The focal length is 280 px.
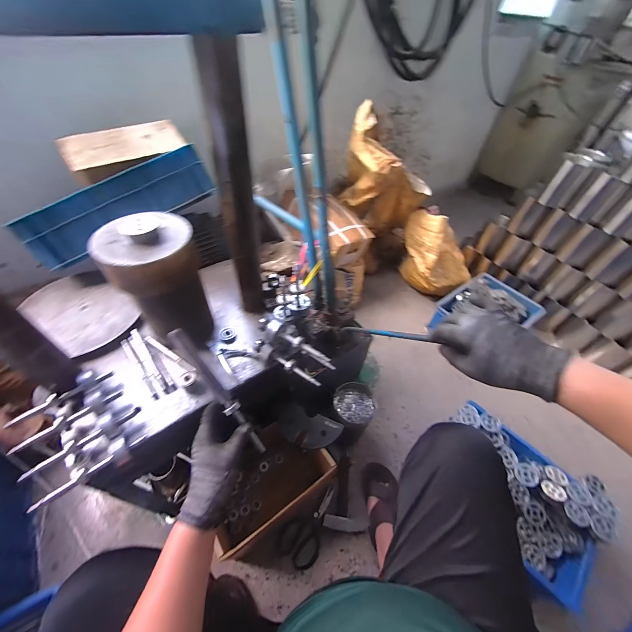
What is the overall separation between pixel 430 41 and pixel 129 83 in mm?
1211

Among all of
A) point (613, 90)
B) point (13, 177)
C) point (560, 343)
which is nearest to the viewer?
point (13, 177)

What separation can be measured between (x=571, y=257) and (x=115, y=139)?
64.39 inches

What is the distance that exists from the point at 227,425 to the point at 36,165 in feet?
3.153

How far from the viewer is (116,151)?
2.112 ft

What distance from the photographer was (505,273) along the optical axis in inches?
55.59

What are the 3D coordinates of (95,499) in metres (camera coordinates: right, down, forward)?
(-0.623, 0.518, 0.794)

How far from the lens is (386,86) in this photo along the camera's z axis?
52.23 inches

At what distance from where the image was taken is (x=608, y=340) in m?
1.165

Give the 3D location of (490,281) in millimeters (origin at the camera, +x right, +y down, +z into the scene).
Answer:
(866, -173, 1392)

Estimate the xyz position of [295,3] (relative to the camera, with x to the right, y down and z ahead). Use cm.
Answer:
(-7.0, -105.9, 95.1)

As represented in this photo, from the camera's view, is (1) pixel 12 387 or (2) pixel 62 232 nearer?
(2) pixel 62 232

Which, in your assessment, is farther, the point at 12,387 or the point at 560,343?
the point at 560,343

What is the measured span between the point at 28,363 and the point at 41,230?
0.320 metres

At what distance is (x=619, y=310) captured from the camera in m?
1.106

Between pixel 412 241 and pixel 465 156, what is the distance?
131.3cm

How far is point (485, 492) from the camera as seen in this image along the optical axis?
1.393 feet

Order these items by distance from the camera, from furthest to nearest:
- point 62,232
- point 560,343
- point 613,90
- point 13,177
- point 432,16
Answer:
point 613,90, point 560,343, point 432,16, point 13,177, point 62,232

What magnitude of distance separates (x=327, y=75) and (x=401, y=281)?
3.128 feet

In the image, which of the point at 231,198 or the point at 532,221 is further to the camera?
the point at 532,221

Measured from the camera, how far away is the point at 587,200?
108.4 centimetres

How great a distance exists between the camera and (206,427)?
444mm

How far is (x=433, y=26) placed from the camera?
1146 millimetres
